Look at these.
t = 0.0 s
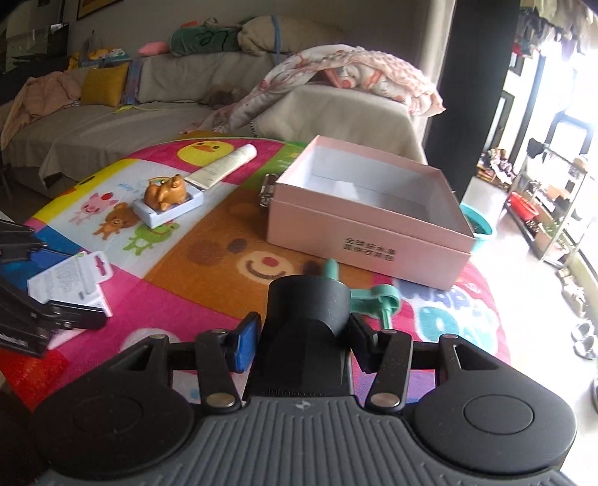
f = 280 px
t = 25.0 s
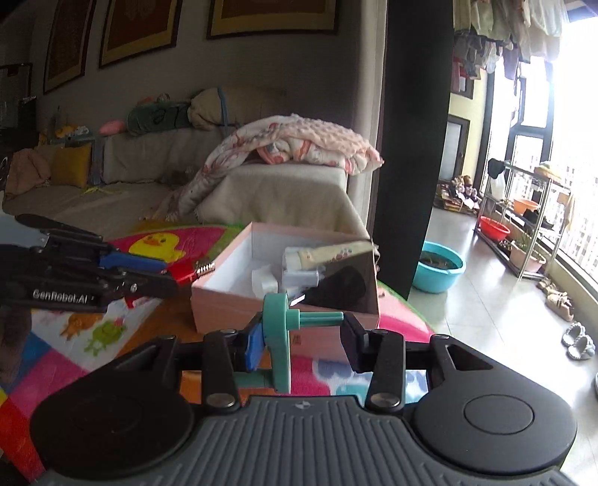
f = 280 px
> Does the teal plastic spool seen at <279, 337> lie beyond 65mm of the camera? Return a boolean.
true
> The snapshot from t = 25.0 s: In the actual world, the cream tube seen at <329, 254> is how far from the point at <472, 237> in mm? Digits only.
2407
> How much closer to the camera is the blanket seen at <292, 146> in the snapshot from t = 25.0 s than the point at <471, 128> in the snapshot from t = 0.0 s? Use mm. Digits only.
263
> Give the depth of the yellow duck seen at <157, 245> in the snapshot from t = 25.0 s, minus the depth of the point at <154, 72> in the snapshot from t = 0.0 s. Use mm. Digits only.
-613
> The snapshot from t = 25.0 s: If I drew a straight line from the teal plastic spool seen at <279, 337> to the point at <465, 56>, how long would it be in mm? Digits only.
2584
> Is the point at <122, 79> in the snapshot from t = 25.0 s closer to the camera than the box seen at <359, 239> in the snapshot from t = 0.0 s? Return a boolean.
false
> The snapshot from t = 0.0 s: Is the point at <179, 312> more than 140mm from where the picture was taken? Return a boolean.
true
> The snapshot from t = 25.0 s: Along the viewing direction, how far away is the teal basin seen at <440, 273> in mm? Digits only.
1272
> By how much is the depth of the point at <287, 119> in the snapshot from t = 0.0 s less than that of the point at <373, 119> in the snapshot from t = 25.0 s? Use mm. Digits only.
267
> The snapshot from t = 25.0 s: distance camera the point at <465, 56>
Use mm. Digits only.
1576
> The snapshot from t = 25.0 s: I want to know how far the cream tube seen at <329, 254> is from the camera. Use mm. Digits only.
375
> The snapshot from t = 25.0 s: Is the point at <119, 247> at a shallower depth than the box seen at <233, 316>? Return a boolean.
false
